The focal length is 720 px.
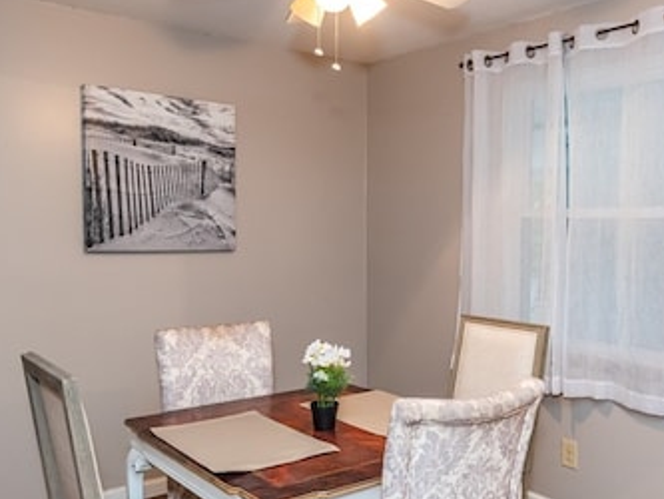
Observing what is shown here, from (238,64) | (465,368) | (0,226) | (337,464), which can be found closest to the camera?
(337,464)

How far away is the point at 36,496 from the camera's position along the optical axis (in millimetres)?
3212

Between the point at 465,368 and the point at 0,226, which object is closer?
the point at 465,368

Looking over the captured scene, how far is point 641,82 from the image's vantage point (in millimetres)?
2864

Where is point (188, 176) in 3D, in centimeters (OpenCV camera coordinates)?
(-71, -36, 360)

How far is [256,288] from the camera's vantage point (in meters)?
3.91

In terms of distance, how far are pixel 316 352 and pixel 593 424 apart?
5.17ft

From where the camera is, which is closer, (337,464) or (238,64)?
(337,464)

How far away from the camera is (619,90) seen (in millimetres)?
2945

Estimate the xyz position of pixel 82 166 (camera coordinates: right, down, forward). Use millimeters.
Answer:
(-1135, -377, 3300)

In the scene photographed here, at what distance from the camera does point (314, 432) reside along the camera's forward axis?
2164 mm

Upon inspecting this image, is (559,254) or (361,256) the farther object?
(361,256)

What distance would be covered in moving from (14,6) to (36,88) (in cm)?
35

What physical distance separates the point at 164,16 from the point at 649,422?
9.20 ft

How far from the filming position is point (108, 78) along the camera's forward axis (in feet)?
11.0

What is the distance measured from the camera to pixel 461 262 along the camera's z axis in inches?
144

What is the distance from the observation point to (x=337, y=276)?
13.9 ft

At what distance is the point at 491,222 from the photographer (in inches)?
135

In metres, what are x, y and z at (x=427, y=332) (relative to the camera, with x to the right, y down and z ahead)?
(0.53, 0.46, 3.97)

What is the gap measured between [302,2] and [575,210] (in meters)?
1.54

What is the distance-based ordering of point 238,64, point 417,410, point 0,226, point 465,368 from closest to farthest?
1. point 417,410
2. point 465,368
3. point 0,226
4. point 238,64

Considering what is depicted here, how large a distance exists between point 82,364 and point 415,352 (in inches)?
69.7

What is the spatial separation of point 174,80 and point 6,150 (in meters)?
0.87
